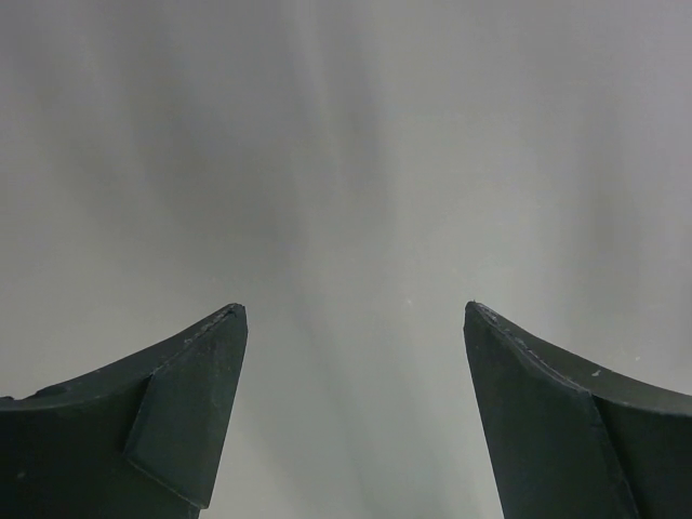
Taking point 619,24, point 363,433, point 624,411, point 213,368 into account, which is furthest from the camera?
point 363,433

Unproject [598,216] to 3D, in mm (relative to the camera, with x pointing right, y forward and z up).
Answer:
(149, 252, 26)

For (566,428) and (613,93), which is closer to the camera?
(566,428)

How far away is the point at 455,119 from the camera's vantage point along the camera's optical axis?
8.65 inches

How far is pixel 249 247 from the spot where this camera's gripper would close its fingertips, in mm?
101

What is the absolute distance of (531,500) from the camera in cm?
9.2

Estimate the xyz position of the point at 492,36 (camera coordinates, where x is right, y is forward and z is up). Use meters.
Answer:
(0.070, 0.208, 0.111)

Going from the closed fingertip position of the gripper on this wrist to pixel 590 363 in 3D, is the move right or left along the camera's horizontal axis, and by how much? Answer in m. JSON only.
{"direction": "right", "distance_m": 0.052}

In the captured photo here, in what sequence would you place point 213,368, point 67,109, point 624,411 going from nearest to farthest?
point 624,411 → point 213,368 → point 67,109

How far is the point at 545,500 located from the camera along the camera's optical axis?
86mm

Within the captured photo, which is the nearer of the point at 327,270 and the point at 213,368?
the point at 213,368

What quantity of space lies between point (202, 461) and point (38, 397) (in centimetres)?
4.9

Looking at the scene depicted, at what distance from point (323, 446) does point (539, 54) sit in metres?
0.27

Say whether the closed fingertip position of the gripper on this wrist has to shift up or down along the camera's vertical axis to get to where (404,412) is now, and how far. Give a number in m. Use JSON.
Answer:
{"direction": "down", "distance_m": 0.084}

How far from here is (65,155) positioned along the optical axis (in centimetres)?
20.0

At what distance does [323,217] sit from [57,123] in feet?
0.44

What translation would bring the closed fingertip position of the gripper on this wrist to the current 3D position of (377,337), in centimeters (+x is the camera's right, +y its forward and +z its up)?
(1.5, 11.2, -2.9)

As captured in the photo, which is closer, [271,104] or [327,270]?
[271,104]

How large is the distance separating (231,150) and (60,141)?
80 millimetres

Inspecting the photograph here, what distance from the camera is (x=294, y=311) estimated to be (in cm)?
24.6

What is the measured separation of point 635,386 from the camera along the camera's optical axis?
78 mm

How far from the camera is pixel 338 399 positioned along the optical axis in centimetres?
27.3

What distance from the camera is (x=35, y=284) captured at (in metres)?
0.22

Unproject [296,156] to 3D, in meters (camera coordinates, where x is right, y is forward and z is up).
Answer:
(-0.028, 0.215, 0.053)

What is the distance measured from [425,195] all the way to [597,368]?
15.4cm

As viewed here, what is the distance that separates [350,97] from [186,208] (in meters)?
0.10

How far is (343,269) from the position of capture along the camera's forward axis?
0.24 m
